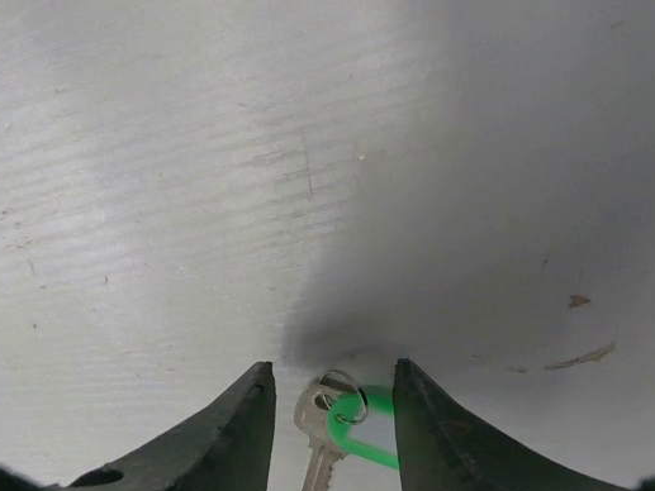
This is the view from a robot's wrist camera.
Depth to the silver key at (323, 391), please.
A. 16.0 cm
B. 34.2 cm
A
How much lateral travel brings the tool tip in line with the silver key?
0.3 cm left
